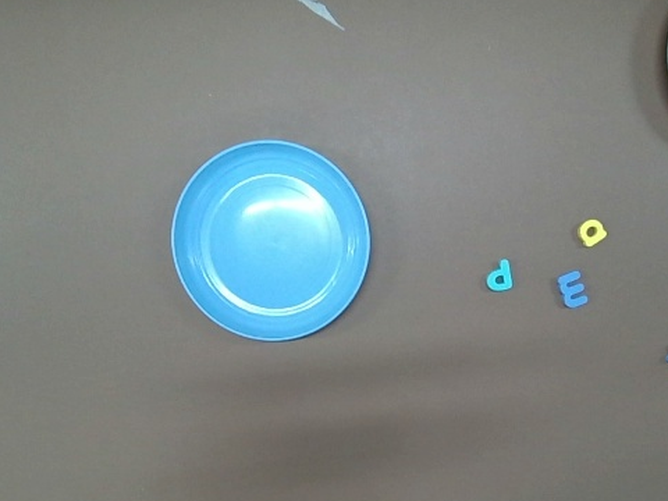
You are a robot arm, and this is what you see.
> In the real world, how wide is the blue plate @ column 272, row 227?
197 millimetres
